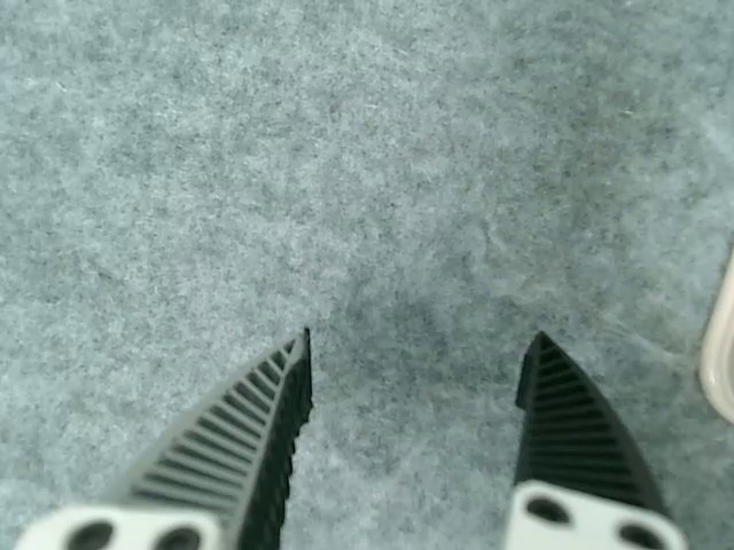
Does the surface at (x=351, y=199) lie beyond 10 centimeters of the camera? Yes
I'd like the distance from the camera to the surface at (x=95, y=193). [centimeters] 14.8 centimeters
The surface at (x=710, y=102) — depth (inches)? 5.8 inches
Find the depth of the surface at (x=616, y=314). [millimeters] 146 millimeters
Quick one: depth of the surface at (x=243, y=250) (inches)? 5.8 inches
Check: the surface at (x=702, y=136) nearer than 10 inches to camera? Yes
